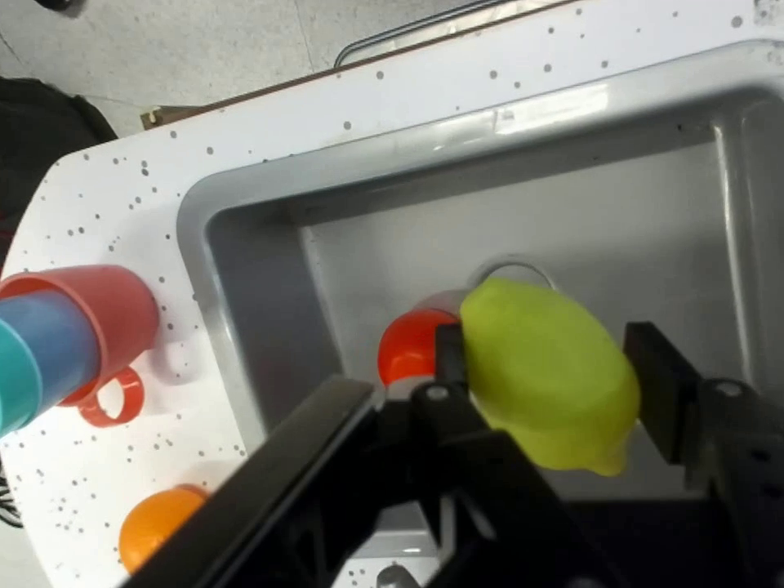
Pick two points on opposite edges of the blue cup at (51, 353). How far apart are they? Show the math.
True size ≈ 4.2 cm
Endpoints: (4, 299), (80, 386)
Size in pixels = √((80 - 4)² + (386 - 299)²) = 116 px
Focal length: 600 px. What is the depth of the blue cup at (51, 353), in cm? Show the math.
Distance from the camera = focal length · true size / size in pixels = 600 · 4.2 / 116 = 21.7 cm
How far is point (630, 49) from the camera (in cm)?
19.7
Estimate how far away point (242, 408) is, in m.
0.281
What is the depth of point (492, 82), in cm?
21.1
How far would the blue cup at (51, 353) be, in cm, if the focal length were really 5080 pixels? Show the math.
Distance from the camera = focal length · true size / size in pixels = 5080 · 4.2 / 116 = 183.9 cm
